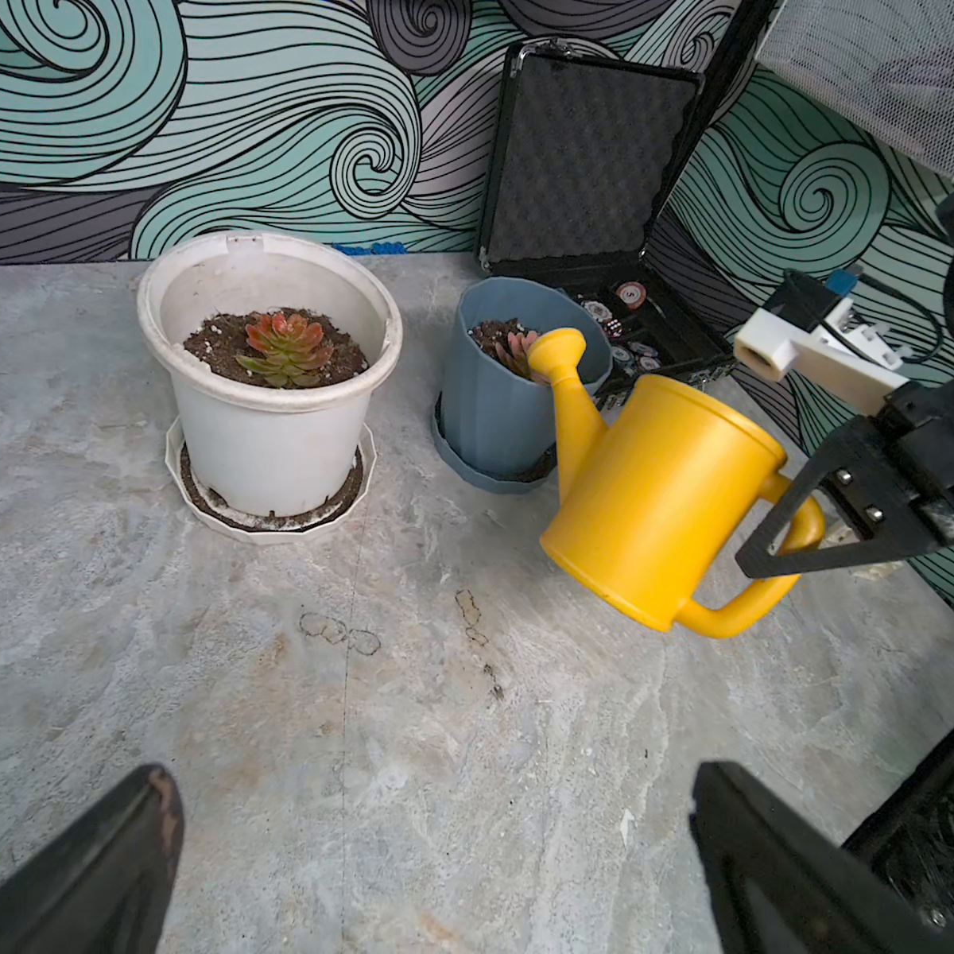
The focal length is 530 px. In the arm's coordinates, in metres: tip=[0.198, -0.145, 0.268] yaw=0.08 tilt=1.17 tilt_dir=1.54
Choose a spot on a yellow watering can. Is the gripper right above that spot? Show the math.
Yellow watering can: pixel (661, 482)
Going straight down, the gripper lands at: (317, 900)
Offset right in the picture ≈ 0.154 m
Offset up in the picture ≈ 0.170 m
Picture right, in the arm's axes = (cos(yaw), sin(yaw)) = (cos(0.08), sin(0.08)) = (0.997, 0.080)
Picture up, in the arm's axes = (-sin(yaw), cos(yaw)) = (-0.080, 0.997)
Move = offset right × picture right + offset up × picture up = 0.154 × (0.997, 0.080) + 0.170 × (-0.080, 0.997) = (0.140, 0.182) m
New position = tip + move = (0.198, -0.145) + (0.140, 0.182) = (0.338, 0.037) m
Distance to move = √(0.140² + 0.182²) = 0.230 m
Lined up (within 0.02 m)? 0.230 ≥ 0.02, so no
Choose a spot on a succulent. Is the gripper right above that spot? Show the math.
Succulent: pixel (290, 343)
Going straight down, the gripper lands at: (317, 900)
Offset right in the picture ≈ -0.069 m
Offset up in the picture ≈ 0.291 m
Picture right, in the arm's axes = (cos(yaw), sin(yaw)) = (cos(0.08), sin(0.08)) = (0.997, 0.080)
Picture up, in the arm's axes = (-sin(yaw), cos(yaw)) = (-0.080, 0.997)
Move = offset right × picture right + offset up × picture up = -0.069 × (0.997, 0.080) + 0.291 × (-0.080, 0.997) = (-0.092, 0.285) m
New position = tip + move = (0.198, -0.145) + (-0.092, 0.285) = (0.106, 0.140) m
Distance to move = √((-0.092)² + 0.285²) = 0.299 m
Lined up (within 0.02 m)? 0.299 ≥ 0.02, so no
